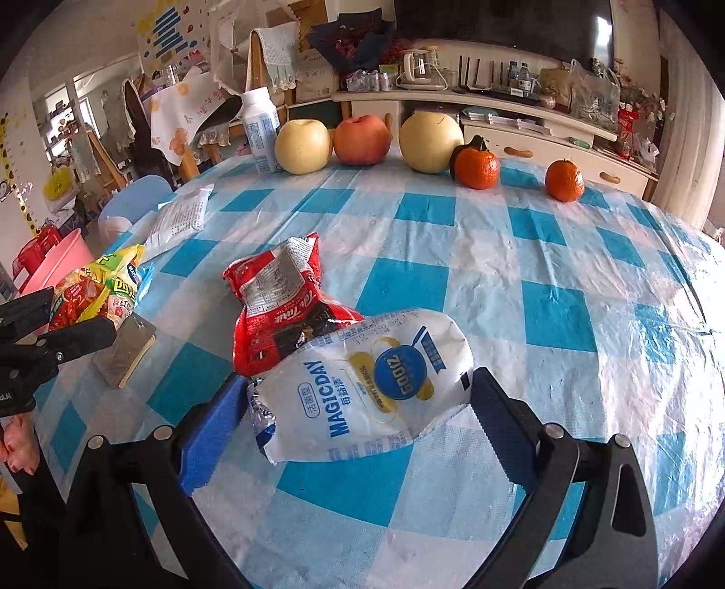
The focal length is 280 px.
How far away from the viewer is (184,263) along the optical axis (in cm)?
24.3

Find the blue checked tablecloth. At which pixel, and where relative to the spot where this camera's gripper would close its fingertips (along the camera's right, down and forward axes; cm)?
(544,280), offset (13.8, -4.7, 4.5)

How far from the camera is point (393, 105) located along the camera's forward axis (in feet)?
3.558

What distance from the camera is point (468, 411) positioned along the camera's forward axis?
0.404 feet

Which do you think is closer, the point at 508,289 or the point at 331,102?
the point at 508,289

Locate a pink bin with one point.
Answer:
[59, 262]

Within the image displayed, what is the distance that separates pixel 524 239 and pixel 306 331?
0.646ft

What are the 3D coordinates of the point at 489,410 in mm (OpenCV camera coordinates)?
(48, 42, 88)

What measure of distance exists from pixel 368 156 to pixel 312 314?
268 mm

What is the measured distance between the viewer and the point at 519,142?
0.985m

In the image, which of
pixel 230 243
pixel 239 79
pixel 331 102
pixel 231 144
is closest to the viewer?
pixel 230 243

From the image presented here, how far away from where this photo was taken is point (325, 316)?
0.135 m

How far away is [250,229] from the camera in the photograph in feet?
0.869

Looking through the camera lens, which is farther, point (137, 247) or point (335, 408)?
point (137, 247)

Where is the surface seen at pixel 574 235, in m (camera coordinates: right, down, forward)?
(0.212, -0.059, 0.206)

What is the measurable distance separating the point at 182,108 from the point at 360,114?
0.910m

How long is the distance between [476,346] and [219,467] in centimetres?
15.8

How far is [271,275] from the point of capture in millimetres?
177

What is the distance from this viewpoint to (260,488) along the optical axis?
0.105m

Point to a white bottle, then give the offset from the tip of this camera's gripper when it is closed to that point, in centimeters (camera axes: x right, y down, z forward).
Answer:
[261,129], offset (-13.7, -27.0, 19.3)

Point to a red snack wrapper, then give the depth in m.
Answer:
(275, 294), 0.163 m

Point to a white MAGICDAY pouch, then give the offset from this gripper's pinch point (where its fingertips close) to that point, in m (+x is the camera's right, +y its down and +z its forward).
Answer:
[362,389], offset (0.001, 0.000, -0.026)
